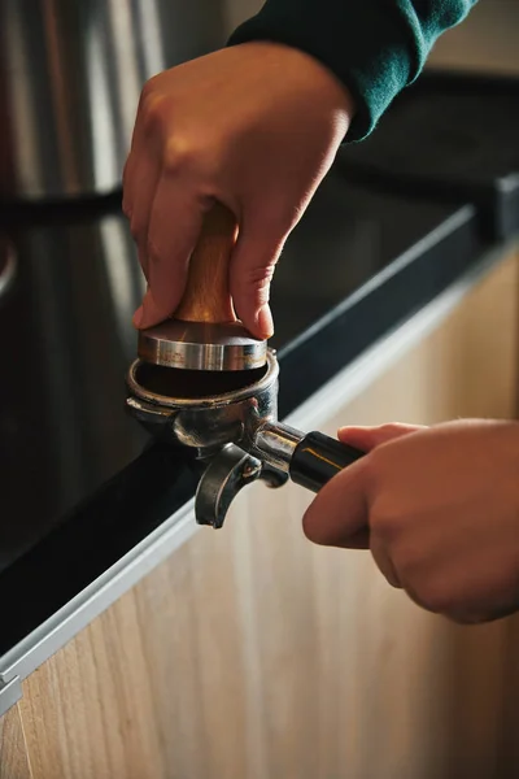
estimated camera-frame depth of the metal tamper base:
76 cm
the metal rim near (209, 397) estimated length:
7 cm
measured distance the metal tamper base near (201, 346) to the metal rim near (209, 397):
3 cm
